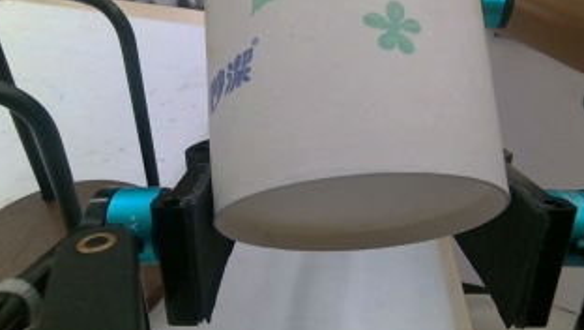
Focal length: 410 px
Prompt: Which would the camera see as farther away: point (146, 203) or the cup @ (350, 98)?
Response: Point (146, 203).

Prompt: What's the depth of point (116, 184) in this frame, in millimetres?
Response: Close to 258 millimetres.

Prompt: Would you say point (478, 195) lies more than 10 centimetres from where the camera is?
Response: No.

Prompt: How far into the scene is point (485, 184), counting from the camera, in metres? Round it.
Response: Approximately 0.07 metres.

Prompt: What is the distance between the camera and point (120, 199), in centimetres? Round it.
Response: Close to 8 centimetres.

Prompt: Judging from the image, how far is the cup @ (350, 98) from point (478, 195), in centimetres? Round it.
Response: ~3 centimetres

